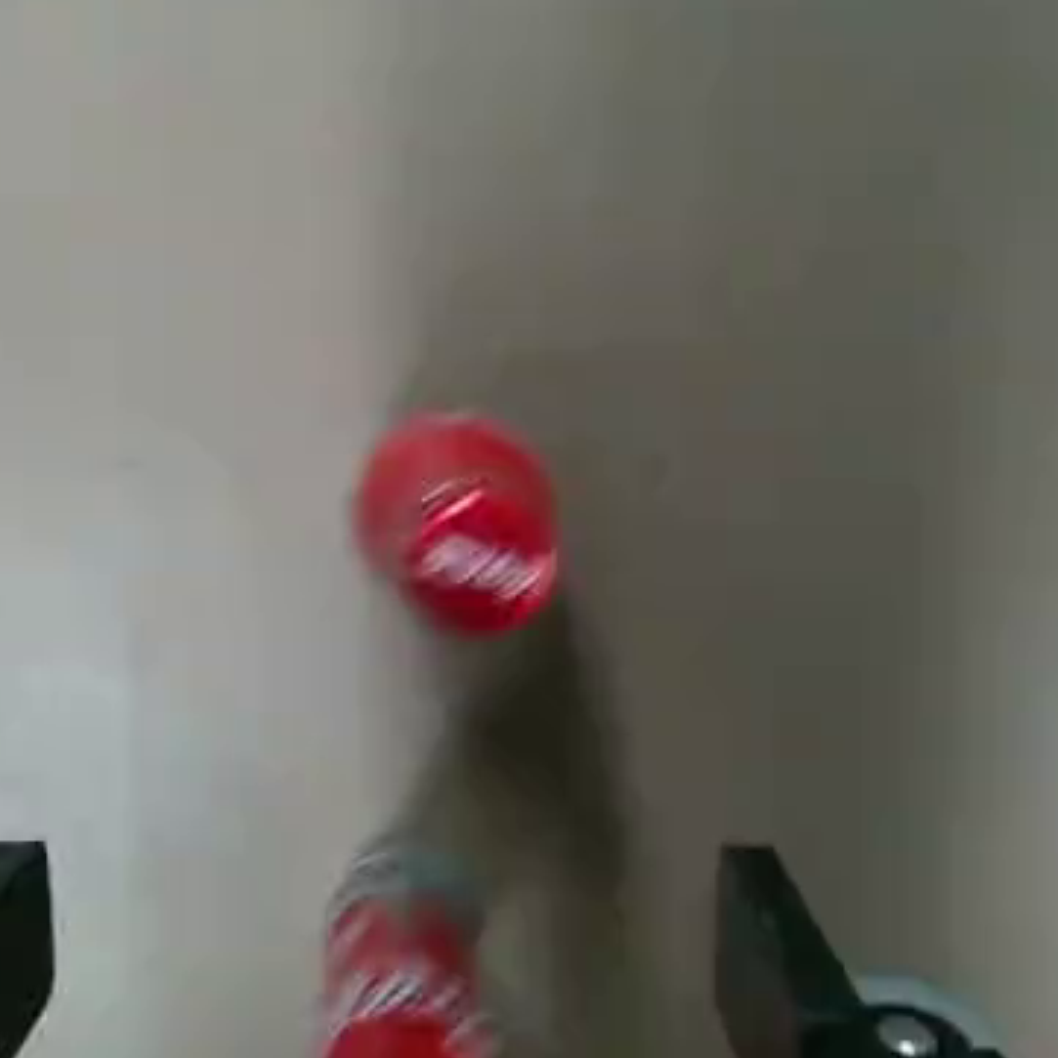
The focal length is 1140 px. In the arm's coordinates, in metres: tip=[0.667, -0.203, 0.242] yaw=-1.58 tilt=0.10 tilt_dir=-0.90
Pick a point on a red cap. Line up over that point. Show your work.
Red cap: at (458, 526)
Going straight down, the gripper lands at: (386, 592)
Gap right in the picture ≈ 0.014 m
Gap up in the picture ≈ 0.041 m
Picture right, in the arm's axes = (cos(yaw), sin(yaw)) = (cos(-1.58), sin(-1.58)) = (-0.009, -1.000)
Picture up, in the arm's axes = (-sin(yaw), cos(yaw)) = (1.000, -0.009)
Move = gap right * picture right + gap up * picture up = 0.014 * (-0.009, -1.000) + 0.041 * (1.000, -0.009) = (0.041, -0.014) m
Goal = tip + move = (0.667, -0.203) + (0.041, -0.014) = (0.708, -0.217) m
Distance to move = sqrt(0.041^2 + (-0.014)^2) = 0.043 m
Already lined up (within 0.02 m)? 0.043 >= 0.02, so no
